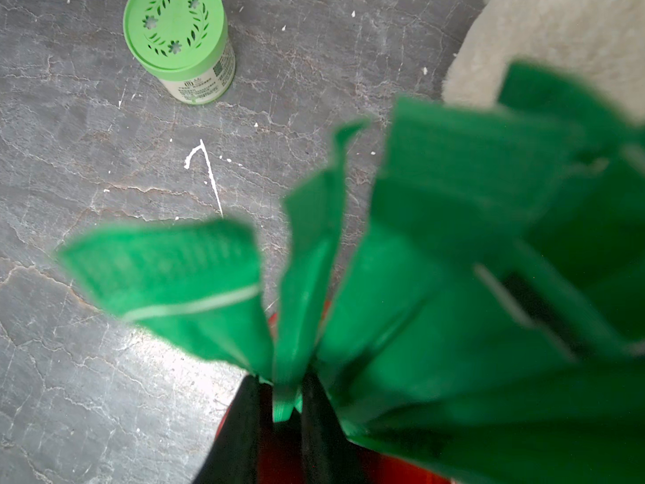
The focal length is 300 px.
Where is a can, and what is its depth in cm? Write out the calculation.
Pixel: (176, 21)
Endpoints: (131, 52), (227, 23)
Apparent span = sqrt((227 - 131)^2 + (52 - 23)^2) = 100 px
Real span ≈ 6.6 cm
Distance from the camera = focal length * real span / apparent span = 300 * 6.6 / 100 = 19.8 cm
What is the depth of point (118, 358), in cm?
23.1
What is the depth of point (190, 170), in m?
0.239
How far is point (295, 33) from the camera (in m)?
0.243
